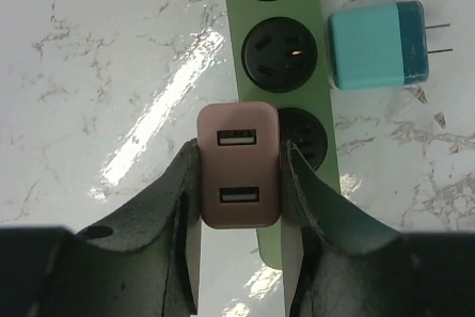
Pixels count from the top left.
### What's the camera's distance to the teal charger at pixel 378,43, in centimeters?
I'd say 20.4 cm.

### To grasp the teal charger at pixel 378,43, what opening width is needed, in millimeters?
I'd estimate 46 mm.

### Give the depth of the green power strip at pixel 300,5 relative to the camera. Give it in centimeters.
It's 20.3 cm away.

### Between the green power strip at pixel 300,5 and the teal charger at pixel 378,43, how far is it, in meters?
roughly 0.042 m

